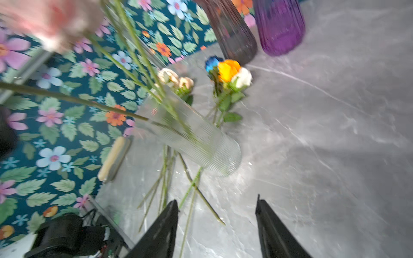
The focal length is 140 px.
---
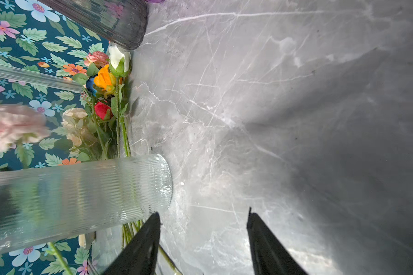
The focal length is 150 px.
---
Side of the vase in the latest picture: left.
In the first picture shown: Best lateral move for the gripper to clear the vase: left.
